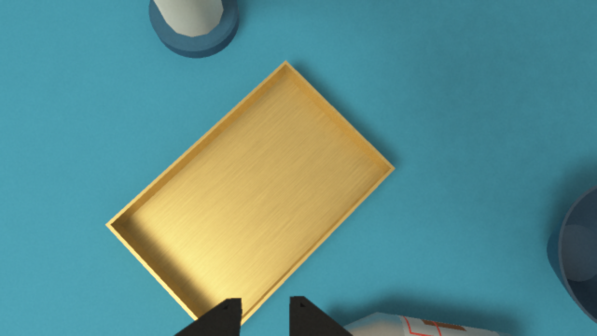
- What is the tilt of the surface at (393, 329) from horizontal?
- approximately 49°
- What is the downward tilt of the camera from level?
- approximately 81°
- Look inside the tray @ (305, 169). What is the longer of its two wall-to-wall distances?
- approximately 22.1 cm
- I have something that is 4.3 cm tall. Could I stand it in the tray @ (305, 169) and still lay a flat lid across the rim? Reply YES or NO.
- NO
